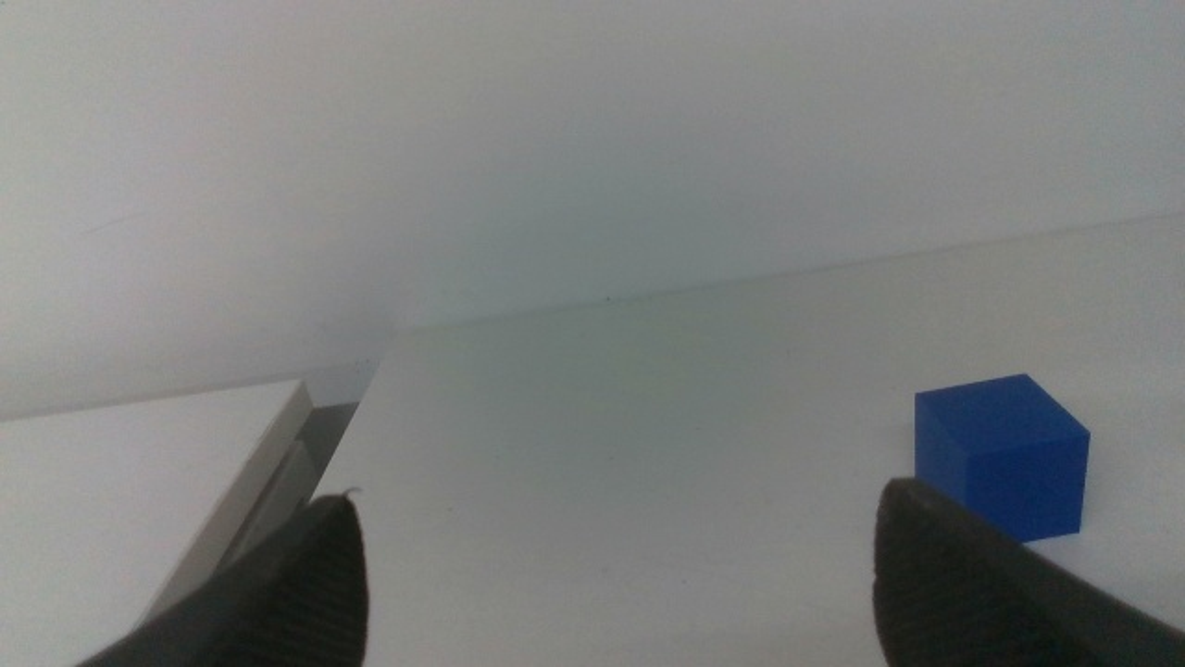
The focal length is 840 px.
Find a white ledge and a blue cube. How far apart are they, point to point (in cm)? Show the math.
White ledge: at (167, 462), depth ~ 53.8 cm
Blue cube: at (1002, 454), depth ~ 33.4 cm
Difference across the image ~ 43.8 cm
Depth difference = 53.8 - 33.4 = 20.4 cm
Distance = sqrt(difference across the image**2 + depth difference**2) = sqrt(43.8**2 + 20.4**2) = 48.3 cm
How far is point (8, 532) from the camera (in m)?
0.495
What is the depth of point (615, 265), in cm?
63.4
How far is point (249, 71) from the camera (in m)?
0.569
